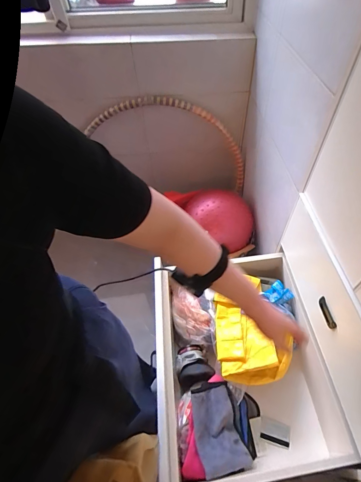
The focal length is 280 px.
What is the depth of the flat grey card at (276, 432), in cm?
83.4
